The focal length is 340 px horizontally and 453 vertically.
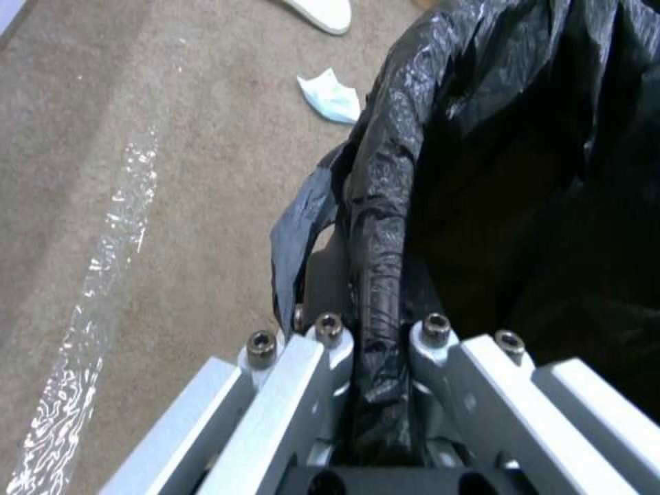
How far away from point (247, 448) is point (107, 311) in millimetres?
423

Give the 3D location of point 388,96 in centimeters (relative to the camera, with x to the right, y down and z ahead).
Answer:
(2.0, -3.9, 11.4)

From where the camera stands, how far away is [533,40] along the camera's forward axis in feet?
0.466

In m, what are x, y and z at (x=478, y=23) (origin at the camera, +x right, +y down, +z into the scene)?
(0.058, -0.066, 0.130)

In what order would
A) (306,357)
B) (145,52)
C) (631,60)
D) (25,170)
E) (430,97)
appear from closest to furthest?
(306,357) → (430,97) → (631,60) → (25,170) → (145,52)

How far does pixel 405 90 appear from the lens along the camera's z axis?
0.114m

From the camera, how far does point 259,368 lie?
9.1 cm

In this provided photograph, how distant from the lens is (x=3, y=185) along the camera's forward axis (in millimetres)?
412

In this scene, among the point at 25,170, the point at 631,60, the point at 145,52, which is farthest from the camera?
the point at 145,52

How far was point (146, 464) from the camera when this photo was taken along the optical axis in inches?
2.48

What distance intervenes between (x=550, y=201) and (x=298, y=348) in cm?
16.6

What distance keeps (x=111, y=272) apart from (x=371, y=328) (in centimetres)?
43.3

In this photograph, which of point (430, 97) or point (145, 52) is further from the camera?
point (145, 52)

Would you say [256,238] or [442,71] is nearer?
[442,71]

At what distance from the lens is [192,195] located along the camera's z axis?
1.635 feet

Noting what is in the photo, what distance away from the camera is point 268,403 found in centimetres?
7.4

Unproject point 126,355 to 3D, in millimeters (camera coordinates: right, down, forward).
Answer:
(-240, 95, 392)

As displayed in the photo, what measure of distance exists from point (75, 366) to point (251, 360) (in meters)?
0.391

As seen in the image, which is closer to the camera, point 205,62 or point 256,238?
point 256,238

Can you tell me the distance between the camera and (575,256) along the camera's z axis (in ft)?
0.623

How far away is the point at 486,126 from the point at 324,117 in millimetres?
531

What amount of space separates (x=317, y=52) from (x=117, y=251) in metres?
0.505

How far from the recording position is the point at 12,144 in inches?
17.10
